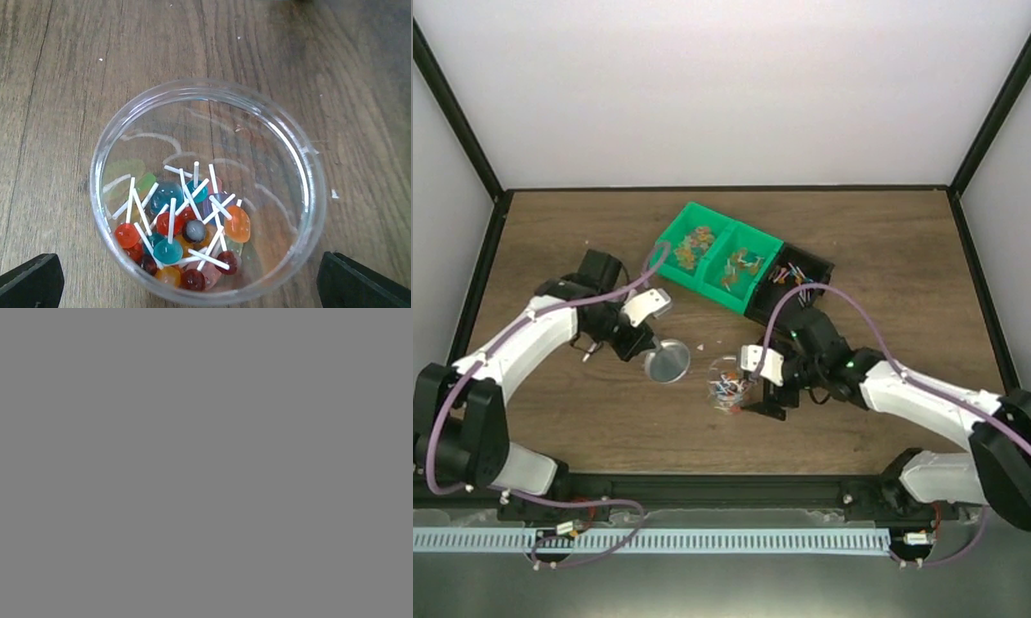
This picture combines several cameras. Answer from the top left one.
Find: distance between gripper tips and the candies near column 180, row 226. Round it. 7 cm
